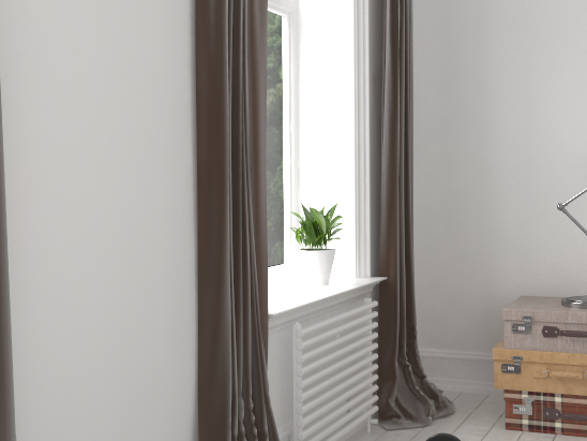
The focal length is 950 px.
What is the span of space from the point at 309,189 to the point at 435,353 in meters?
1.28

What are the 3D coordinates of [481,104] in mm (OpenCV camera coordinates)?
(991, -610, 5015)

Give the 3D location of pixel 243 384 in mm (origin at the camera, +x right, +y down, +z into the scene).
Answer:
(-163, 535, 3106)

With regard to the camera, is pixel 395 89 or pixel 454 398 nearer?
pixel 395 89

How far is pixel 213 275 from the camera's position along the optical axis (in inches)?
116

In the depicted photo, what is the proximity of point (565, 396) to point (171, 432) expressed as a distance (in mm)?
2095

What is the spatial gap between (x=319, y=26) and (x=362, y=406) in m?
1.76

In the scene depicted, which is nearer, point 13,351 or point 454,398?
point 13,351

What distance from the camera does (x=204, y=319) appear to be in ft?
9.68

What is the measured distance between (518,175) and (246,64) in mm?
2290

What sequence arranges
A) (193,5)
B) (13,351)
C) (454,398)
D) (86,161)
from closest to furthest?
1. (13,351)
2. (86,161)
3. (193,5)
4. (454,398)

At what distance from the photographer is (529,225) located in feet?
16.2

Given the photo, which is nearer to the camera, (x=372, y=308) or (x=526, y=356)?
(x=526, y=356)

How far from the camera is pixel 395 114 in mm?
4520

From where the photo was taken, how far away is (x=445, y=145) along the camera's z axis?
5100mm

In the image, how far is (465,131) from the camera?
506 centimetres

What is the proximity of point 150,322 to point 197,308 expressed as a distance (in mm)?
279

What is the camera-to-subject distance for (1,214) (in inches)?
75.7

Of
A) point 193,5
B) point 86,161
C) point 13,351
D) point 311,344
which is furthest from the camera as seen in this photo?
point 311,344

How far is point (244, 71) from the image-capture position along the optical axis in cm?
311

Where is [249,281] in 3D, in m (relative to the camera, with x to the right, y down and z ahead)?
(-0.15, 0.20, 3.11)

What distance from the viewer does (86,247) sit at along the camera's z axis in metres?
2.42

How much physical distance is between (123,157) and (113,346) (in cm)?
51
